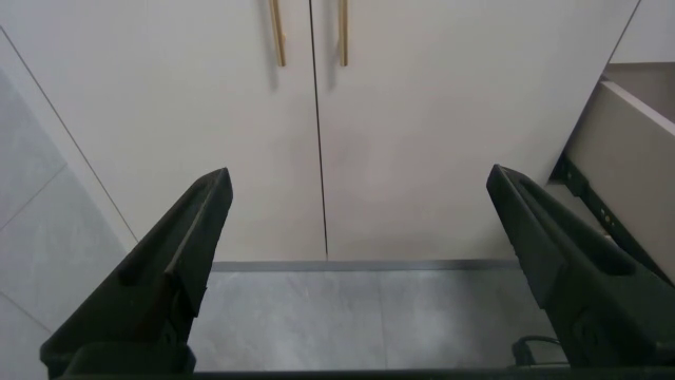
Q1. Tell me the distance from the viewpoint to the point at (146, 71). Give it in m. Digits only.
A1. 0.483

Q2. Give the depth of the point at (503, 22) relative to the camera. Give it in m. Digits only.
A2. 0.446

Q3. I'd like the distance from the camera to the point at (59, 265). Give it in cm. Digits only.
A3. 58.6

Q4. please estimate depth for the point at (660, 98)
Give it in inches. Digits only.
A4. 22.1

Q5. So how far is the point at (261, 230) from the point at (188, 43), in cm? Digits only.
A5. 38.7

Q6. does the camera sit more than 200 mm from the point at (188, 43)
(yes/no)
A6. yes

